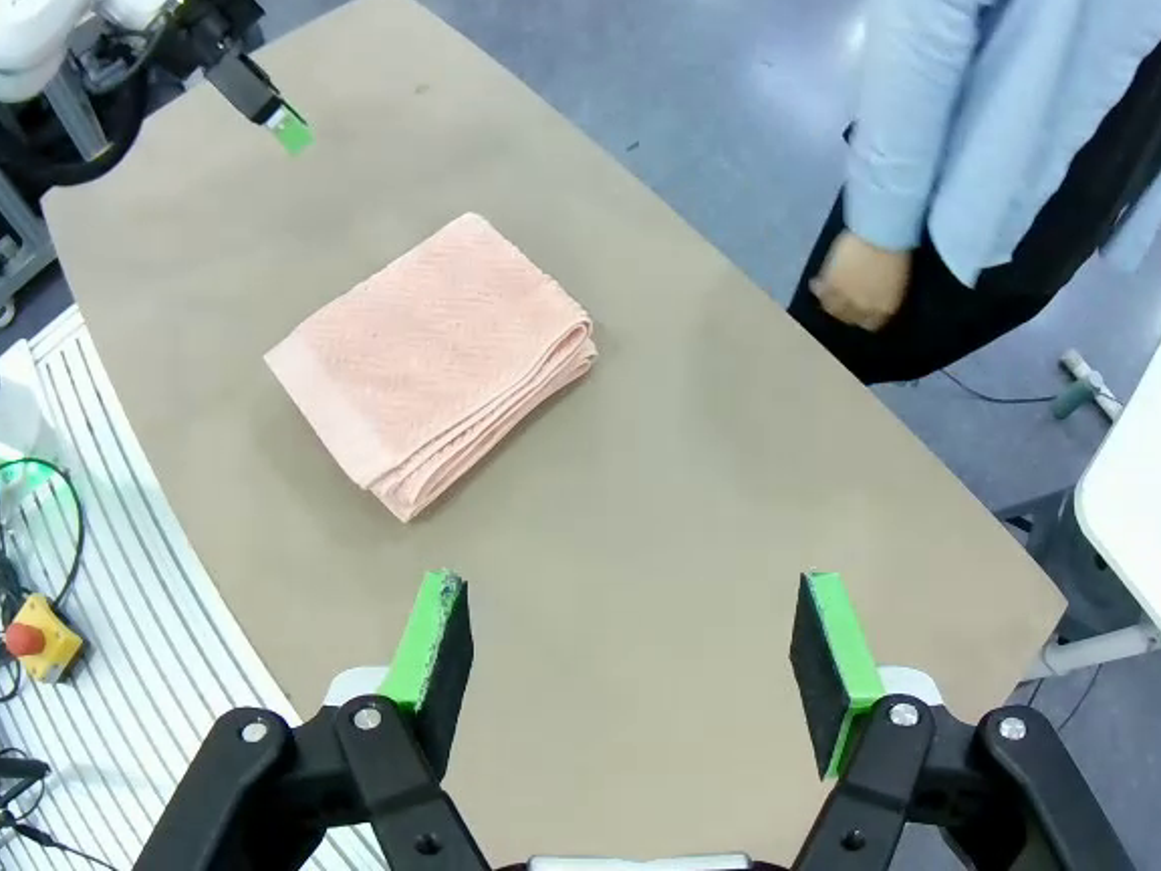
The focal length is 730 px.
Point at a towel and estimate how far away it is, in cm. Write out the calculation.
Pixel: (436, 363)
Edge pixels: (326, 446), (539, 268)
Size in the image = √((539 − 326)² + (446 − 268)²) = 278 px
Physical size ≈ 24.9 cm
Depth = focal length × physical size / size in the image = 730 × 24.9 / 278 = 65.4 cm
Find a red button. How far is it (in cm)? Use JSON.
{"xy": [33, 640], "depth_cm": 58.6}
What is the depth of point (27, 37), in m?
0.33
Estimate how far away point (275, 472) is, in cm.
62.3
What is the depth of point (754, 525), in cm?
63.0
